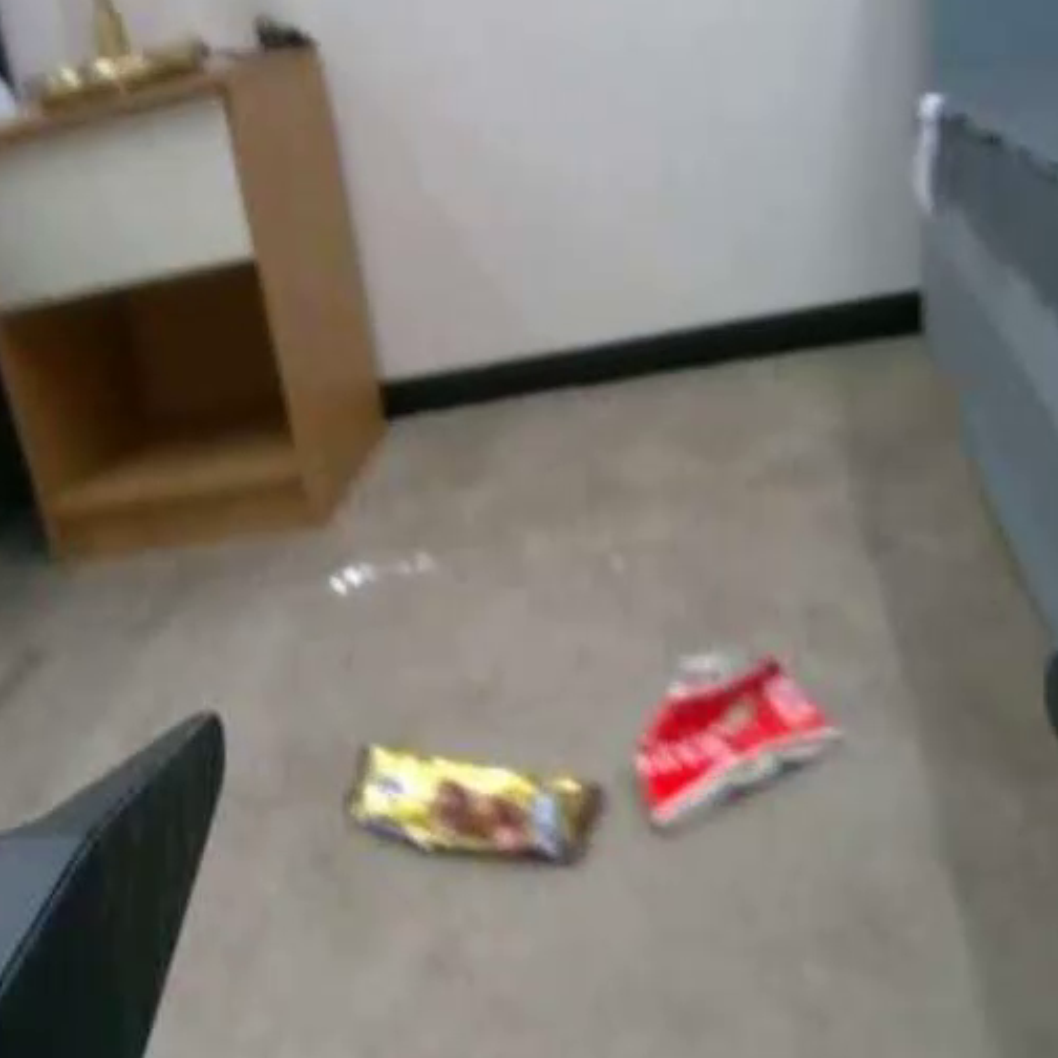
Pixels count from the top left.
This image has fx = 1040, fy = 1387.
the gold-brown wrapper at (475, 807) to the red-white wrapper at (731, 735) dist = 20.4 centimetres.
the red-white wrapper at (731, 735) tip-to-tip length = 15.1 centimetres.
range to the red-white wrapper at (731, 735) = 80.7 centimetres.
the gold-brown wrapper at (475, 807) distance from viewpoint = 81.6 centimetres.
